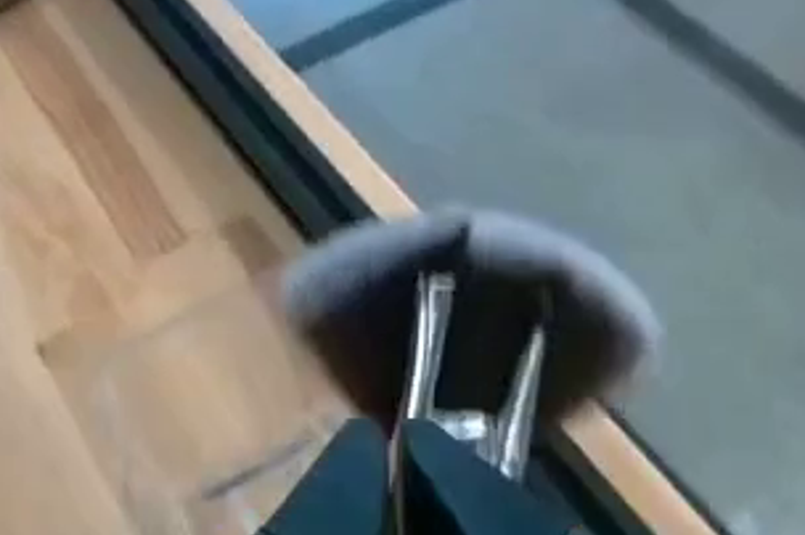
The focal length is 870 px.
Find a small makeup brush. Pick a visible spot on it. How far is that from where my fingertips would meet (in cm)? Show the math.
Where the fingertips would meet: pixel (407, 463), depth: about 10.9 cm
Small makeup brush: pixel (530, 279), depth: about 15.1 cm
Forward = object depth - fingertip depth = 15.1 - 10.9 = 4.2 cm
Right of the fingertips: about 2.6 cm
Down from the fingertips: about -2.5 cm
Total distance = sqrt(forward^2 + right^2 + down^2) = sqrt(4.2^2 + 2.6^2 + (-2.5)^2) = 5.5 cm
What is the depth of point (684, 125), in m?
1.461
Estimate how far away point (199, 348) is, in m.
0.282
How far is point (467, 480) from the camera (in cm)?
8.6
